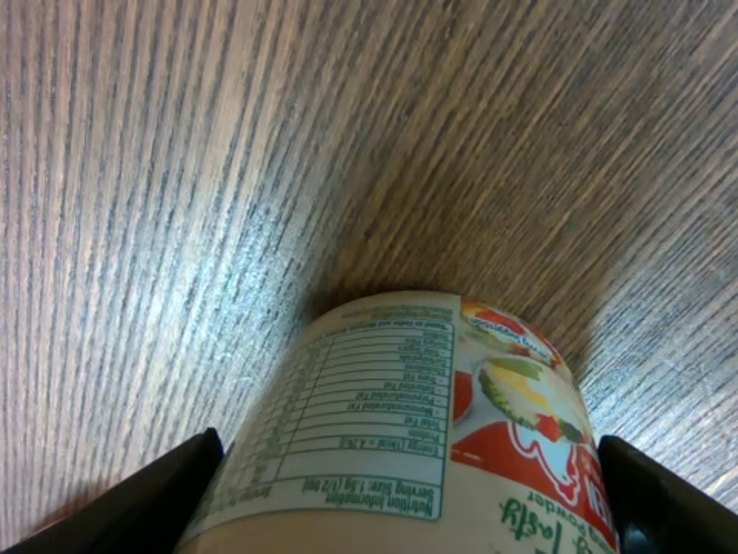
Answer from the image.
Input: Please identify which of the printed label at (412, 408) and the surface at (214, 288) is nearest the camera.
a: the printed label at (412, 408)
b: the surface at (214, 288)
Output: a
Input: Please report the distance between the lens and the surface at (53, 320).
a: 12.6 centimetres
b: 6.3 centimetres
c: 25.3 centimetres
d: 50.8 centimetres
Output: a
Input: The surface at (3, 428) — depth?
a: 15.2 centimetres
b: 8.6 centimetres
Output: a
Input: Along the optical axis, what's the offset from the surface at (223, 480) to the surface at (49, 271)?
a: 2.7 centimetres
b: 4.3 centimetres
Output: b
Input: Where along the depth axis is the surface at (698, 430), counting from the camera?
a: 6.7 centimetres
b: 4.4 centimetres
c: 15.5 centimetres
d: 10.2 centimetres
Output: d
